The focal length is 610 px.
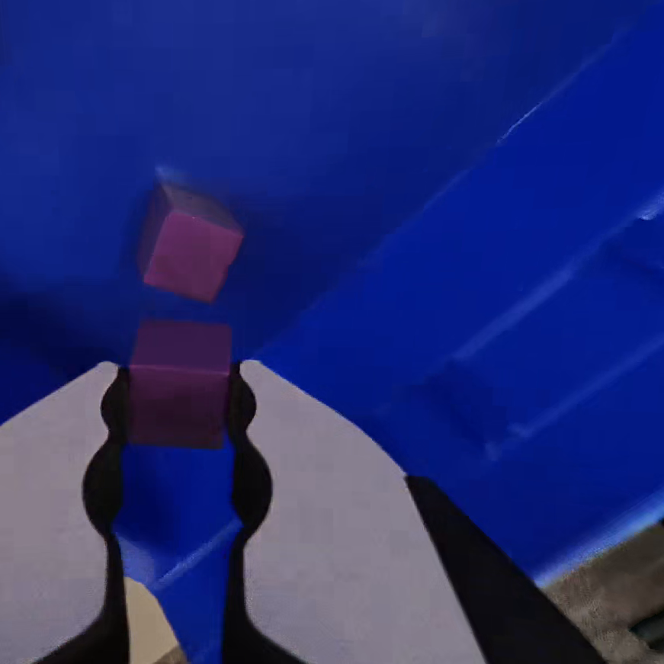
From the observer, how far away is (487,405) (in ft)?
0.50

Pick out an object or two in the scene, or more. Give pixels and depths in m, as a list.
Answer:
- purple cube [177,383]: 0.119 m
- blue box [478,95]: 0.187 m

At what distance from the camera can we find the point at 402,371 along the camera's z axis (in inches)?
6.71

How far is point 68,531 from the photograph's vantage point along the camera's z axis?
74 millimetres

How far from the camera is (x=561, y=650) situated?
0.07 meters

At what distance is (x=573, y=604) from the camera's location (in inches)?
77.40

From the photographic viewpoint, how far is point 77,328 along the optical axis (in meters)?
0.17

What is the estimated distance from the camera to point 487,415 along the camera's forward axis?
15.2 cm

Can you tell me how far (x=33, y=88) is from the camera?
0.458 ft
